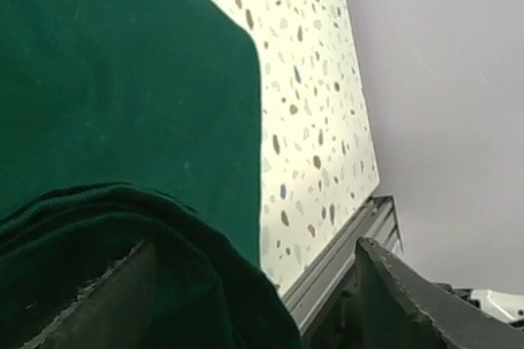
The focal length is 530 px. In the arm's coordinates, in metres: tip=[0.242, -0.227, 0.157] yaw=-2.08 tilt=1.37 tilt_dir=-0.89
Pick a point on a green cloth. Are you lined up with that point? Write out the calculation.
Green cloth: pixel (54, 106)
Spot straight below the gripper: (232, 246)
Error right in the image: about -0.001 m
Error up in the image: about 0.061 m
Image right, in the arm's axes = (cos(yaw), sin(yaw)) = (cos(-2.08), sin(-2.08)) = (-0.487, -0.873)
Image up, in the arm's axes = (-sin(yaw), cos(yaw)) = (0.873, -0.487)
Move = error right * image right + error up * image up = -0.001 * (-0.487, -0.873) + 0.061 * (0.873, -0.487) = (0.054, -0.029) m
New position = tip + move = (0.242, -0.227) + (0.054, -0.029) = (0.296, -0.256) m
Length of the move = sqrt(0.054^2 + (-0.029)^2) = 0.061 m
Lined up (within 0.02 m)? 0.061 >= 0.02, so no
